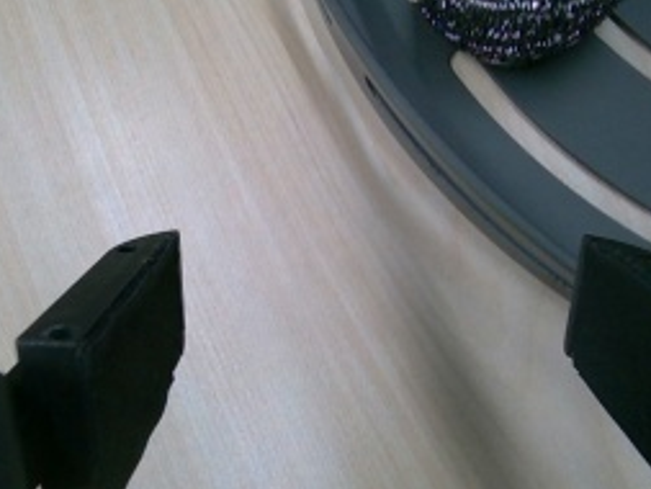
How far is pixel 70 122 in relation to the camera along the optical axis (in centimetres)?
19.3

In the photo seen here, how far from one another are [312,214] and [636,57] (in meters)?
0.109

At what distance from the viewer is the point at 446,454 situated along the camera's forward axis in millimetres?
167

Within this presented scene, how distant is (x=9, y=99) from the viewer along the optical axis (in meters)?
0.197

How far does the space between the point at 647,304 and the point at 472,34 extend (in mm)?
103

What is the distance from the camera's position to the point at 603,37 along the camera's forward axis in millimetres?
168

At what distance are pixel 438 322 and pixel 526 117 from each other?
0.068 metres

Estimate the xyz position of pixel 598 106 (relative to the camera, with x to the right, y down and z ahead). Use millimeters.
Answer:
(82, -41, 167)

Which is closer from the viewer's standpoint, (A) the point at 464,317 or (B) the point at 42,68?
(A) the point at 464,317

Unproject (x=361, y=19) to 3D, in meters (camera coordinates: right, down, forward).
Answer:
(0.012, -0.073, 0.178)

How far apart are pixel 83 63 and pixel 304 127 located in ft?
0.276

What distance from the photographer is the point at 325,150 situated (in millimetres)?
179

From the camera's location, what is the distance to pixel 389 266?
6.83 inches

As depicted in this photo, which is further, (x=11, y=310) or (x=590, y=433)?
(x=11, y=310)

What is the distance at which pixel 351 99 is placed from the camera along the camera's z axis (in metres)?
0.179

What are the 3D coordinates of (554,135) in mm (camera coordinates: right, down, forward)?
(69, -33, 168)

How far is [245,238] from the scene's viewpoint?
18.1cm

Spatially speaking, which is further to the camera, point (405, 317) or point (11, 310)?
point (11, 310)

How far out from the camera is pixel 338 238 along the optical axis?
17.6cm

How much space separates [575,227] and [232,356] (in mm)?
111

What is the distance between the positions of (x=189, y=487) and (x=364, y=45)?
149 millimetres
